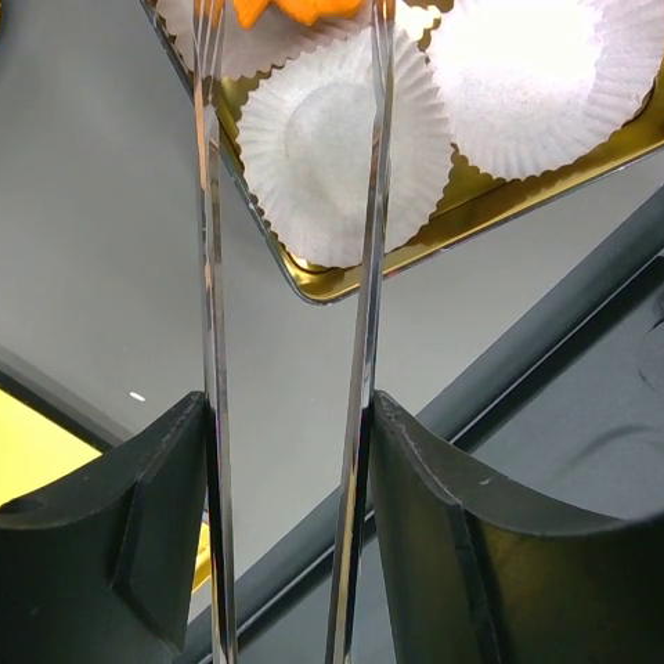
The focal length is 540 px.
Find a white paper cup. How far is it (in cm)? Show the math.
Pixel: (537, 76)
Opposite edges: (440, 89), (650, 89)
Span in pixels = 650 − 440 = 210 px
True span ≈ 8.1 cm
Depth = focal length × true span / span in pixels = 540 × 8.1 / 210 = 20.8 cm
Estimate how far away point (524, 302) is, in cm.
26.3
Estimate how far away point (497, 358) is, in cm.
28.4
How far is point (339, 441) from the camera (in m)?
0.293
